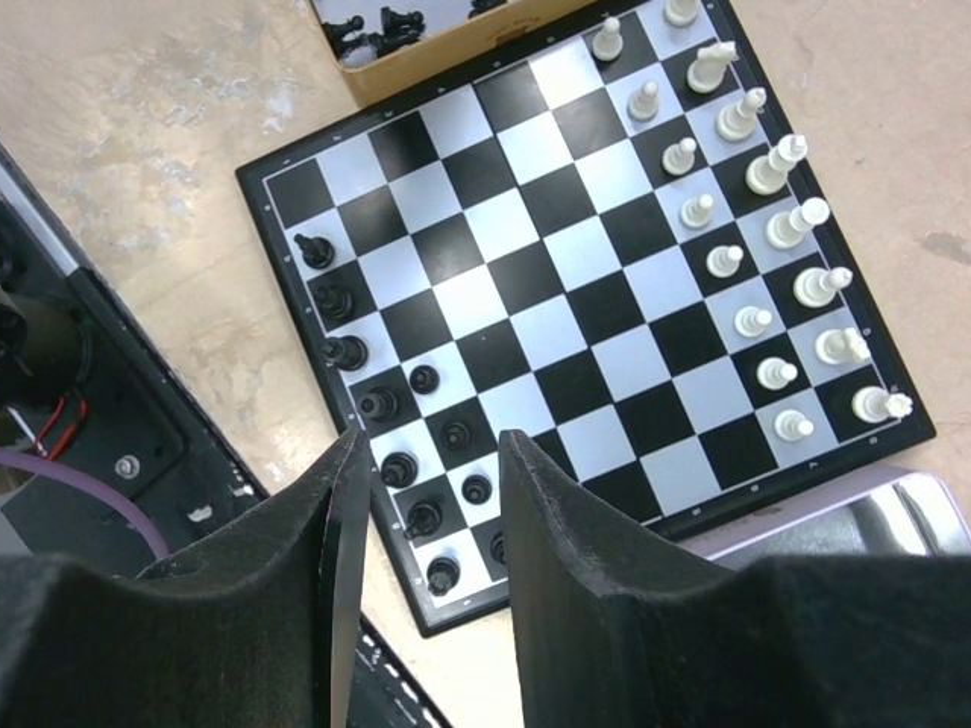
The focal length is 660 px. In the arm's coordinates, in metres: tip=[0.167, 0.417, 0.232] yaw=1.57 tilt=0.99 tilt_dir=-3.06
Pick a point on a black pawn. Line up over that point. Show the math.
Black pawn: at (317, 251)
Spot straight below the gripper: (486, 436)
Offset right in the picture ≈ -0.086 m
Offset up in the picture ≈ 0.097 m
Picture right, in the arm's axes = (cos(yaw), sin(yaw)) = (cos(1.57), sin(1.57)) = (0.001, 1.000)
Picture up, in the arm's axes = (-sin(yaw), cos(yaw)) = (-1.000, 0.001)
Move = offset right × picture right + offset up × picture up = -0.086 × (0.001, 1.000) + 0.097 × (-1.000, 0.001) = (-0.097, -0.086) m
Target = tip + move = (0.167, 0.417) + (-0.097, -0.086) = (0.070, 0.331) m
Distance to move = √((-0.097)² + (-0.086)²) = 0.130 m
Lined up before moving (within 0.02 m)? 0.130 ≥ 0.02, so no
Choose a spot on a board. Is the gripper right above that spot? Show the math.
Board: at (487, 196)
Spot straight below the gripper: (486, 436)
Offset right in the picture ≈ 0.003 m
Offset up in the picture ≈ 0.129 m
Picture right, in the arm's axes = (cos(yaw), sin(yaw)) = (cos(1.57), sin(1.57)) = (0.001, 1.000)
Picture up, in the arm's axes = (-sin(yaw), cos(yaw)) = (-1.000, 0.001)
Move = offset right × picture right + offset up × picture up = 0.003 × (0.001, 1.000) + 0.129 × (-1.000, 0.001) = (-0.129, 0.003) m
Target = tip + move = (0.167, 0.417) + (-0.129, 0.003) = (0.038, 0.420) m
Distance to move = √((-0.129)² + 0.003²) = 0.129 m
Lined up (within 0.02 m)? 0.129 ≥ 0.02, so no
